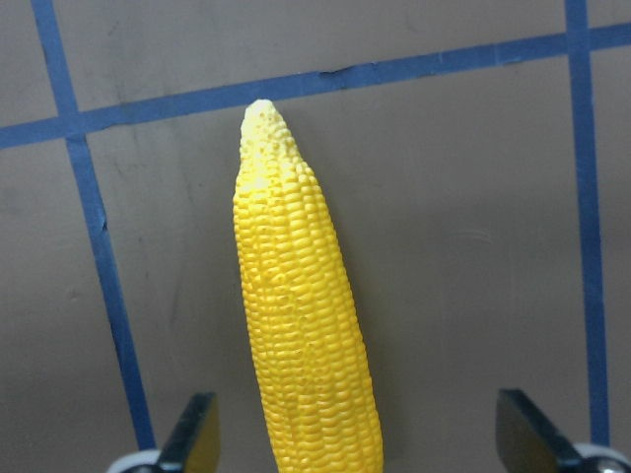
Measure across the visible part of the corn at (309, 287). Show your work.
Physical size: about 4.6 cm
Endpoints: (243, 301), (348, 280)
Size in the image = sqrt((348 - 243)^2 + (301 - 280)^2) = 107 px
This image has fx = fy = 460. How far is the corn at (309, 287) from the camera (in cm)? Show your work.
Depth = focal length * physical size / size in the image = 460 * 4.6 / 107 = 19.8 cm
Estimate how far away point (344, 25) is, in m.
0.207
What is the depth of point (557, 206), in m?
0.218
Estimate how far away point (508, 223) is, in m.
0.220
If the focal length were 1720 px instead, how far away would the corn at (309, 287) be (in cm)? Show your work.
Depth = focal length * physical size / size in the image = 1720 * 4.6 / 107 = 73.9 cm
